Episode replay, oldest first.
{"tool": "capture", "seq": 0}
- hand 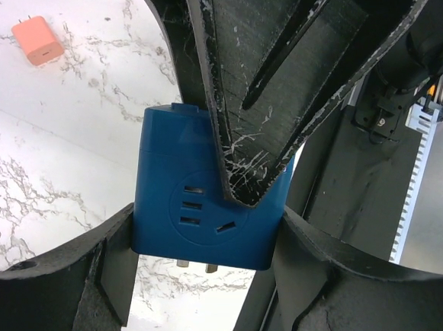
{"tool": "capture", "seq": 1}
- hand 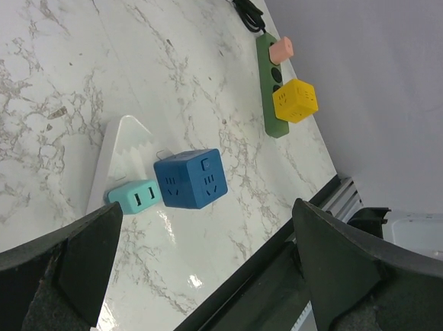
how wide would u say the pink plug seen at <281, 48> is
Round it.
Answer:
~2 inches
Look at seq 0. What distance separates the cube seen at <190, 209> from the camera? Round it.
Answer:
~5 inches
